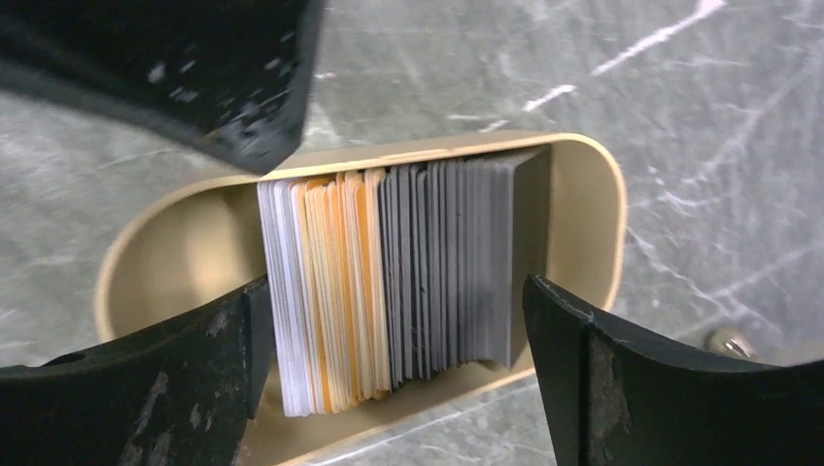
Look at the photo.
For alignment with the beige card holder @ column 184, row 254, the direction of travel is left.
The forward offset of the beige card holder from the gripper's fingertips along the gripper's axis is 1.0 centimeters.
